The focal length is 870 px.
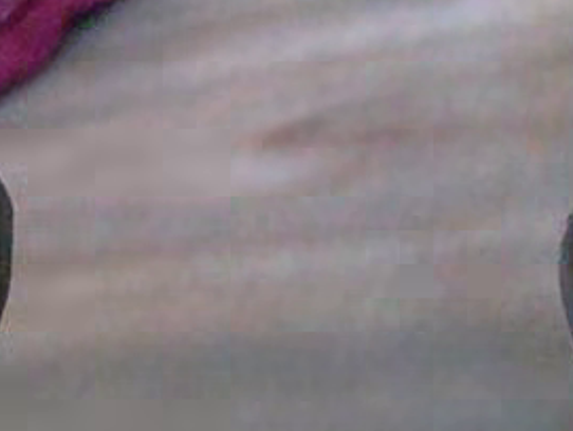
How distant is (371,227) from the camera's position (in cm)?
15.4

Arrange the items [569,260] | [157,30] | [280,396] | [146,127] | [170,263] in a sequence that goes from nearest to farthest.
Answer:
1. [569,260]
2. [280,396]
3. [170,263]
4. [146,127]
5. [157,30]

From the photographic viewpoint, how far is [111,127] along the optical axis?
199mm

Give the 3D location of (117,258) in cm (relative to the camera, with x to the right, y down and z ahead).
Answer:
(-3.2, 0.8, 16.2)

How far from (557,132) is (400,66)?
4.2 cm

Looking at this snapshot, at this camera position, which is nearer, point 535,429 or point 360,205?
point 535,429

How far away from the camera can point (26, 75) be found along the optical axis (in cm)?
23.0

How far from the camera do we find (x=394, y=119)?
177 mm

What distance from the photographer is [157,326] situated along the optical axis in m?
0.146

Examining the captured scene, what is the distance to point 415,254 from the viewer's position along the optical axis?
0.479ft

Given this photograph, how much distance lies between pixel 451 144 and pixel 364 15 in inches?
2.34

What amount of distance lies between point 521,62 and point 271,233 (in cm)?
6.7

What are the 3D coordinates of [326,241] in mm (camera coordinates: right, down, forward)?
(7, 5, 153)

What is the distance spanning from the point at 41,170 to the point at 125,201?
29 mm

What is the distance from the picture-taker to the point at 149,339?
14.5cm

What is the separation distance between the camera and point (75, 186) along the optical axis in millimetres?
184

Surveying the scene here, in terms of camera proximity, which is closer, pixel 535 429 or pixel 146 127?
pixel 535 429

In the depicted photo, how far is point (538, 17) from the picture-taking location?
193 millimetres

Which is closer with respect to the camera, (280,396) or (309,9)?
(280,396)

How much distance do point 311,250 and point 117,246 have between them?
0.040 metres

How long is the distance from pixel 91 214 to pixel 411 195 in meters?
0.065

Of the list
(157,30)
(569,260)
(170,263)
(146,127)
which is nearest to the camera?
(569,260)

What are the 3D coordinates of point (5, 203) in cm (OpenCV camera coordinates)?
(-3.2, -0.1, 9.7)
